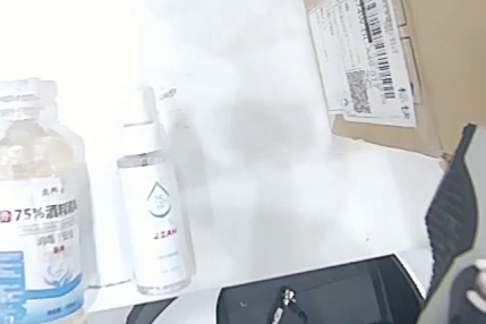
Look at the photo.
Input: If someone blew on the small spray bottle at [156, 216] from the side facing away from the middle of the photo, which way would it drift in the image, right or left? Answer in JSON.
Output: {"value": "right"}
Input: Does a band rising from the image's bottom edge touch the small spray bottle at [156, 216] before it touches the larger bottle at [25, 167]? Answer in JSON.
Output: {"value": "yes"}
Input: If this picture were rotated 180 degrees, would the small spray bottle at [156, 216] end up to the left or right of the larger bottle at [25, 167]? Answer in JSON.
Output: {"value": "left"}
